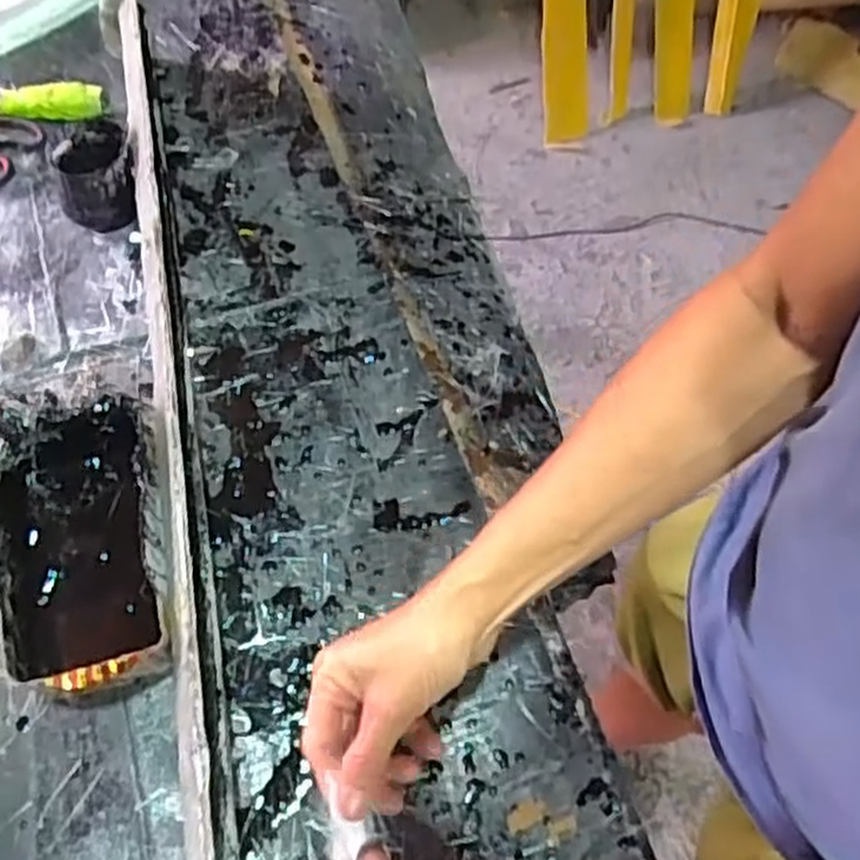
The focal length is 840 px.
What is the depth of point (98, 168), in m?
0.73
